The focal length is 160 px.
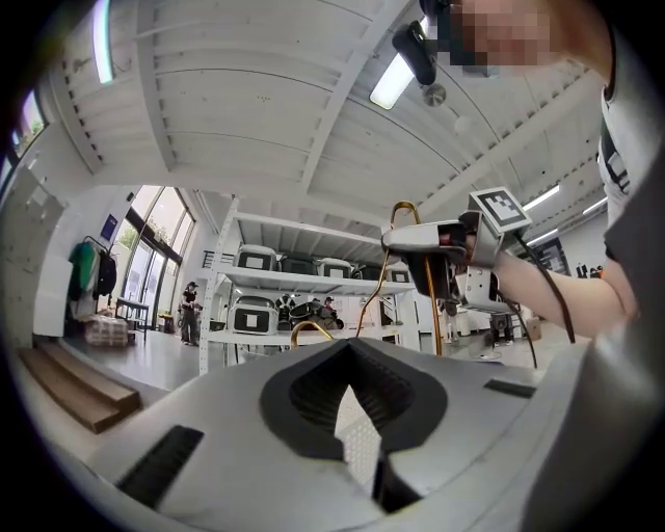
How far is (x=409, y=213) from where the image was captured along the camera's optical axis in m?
2.623

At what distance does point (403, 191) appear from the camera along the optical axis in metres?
2.141

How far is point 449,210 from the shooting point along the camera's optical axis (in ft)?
8.142

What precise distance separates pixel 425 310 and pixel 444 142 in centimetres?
558.2

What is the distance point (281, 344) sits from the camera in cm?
83.2

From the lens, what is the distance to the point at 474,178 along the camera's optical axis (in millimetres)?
1541

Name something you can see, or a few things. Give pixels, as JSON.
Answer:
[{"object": "hanger", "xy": [435, 327]}]

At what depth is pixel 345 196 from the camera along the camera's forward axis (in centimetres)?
220.5

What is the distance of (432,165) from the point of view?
1648mm

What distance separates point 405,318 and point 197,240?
21.868 feet

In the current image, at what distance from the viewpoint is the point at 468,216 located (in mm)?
156

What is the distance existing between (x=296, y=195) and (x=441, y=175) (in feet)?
6.537

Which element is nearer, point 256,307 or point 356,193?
point 256,307

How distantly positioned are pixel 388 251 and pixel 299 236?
48.75 inches

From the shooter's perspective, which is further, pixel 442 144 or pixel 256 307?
pixel 442 144

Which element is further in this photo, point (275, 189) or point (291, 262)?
point (275, 189)

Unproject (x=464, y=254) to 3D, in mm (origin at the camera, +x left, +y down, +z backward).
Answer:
(-155, -13, -164)

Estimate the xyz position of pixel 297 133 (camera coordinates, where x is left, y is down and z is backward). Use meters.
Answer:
(0.433, -1.348, -1.301)
